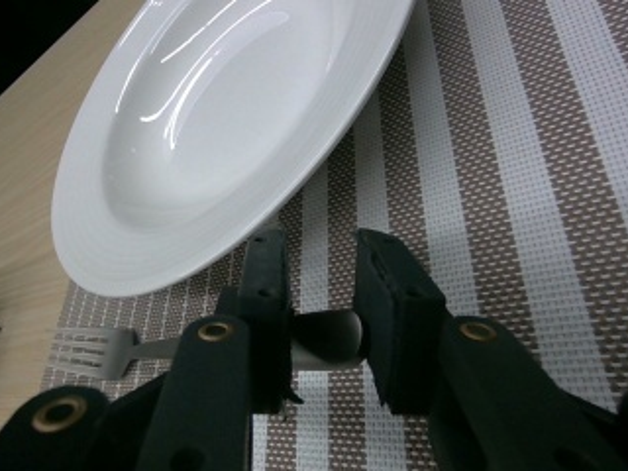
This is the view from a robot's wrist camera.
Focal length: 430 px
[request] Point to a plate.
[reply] x=203, y=126
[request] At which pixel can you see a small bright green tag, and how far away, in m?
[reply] not in frame
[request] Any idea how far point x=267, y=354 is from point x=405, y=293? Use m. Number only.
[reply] 0.026
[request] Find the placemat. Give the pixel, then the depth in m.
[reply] x=556, y=197, 0.114 m
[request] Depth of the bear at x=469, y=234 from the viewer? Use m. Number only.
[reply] no bear in view
